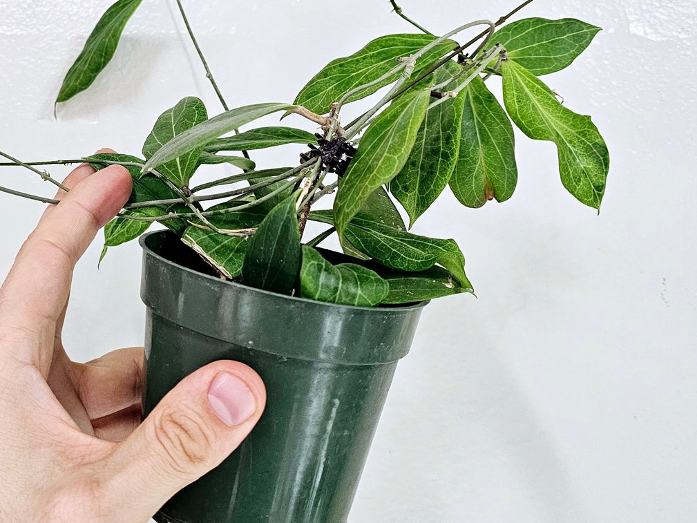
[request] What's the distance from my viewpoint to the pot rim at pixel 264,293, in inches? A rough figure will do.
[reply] Its depth is about 17 in.
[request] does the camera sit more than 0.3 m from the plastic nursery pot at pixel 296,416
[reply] Yes
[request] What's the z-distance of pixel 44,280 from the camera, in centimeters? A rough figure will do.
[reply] Looks like 47 cm.
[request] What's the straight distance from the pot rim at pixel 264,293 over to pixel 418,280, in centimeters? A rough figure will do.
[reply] approx 6 cm
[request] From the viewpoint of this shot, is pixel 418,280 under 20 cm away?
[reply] No
